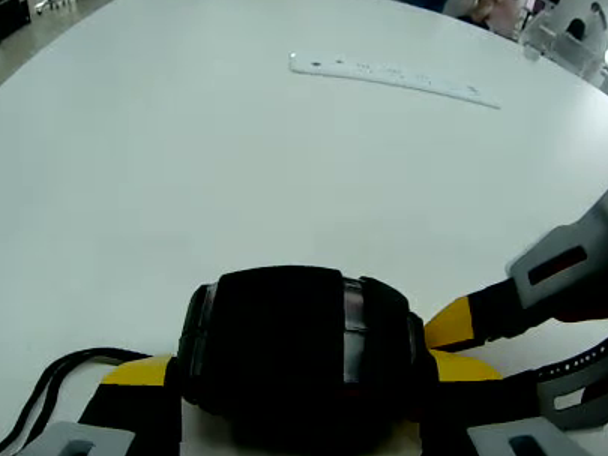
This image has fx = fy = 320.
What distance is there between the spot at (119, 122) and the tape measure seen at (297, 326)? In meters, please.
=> Around 0.263 metres.
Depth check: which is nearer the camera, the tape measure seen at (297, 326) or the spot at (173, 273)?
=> The tape measure seen at (297, 326).
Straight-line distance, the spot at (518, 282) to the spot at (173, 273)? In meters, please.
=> Around 0.174 metres.
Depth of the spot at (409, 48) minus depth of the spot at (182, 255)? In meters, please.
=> Around 0.273 metres.
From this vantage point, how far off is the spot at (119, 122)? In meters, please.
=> Around 0.242 metres.
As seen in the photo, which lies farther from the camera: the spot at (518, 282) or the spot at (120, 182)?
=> The spot at (120, 182).
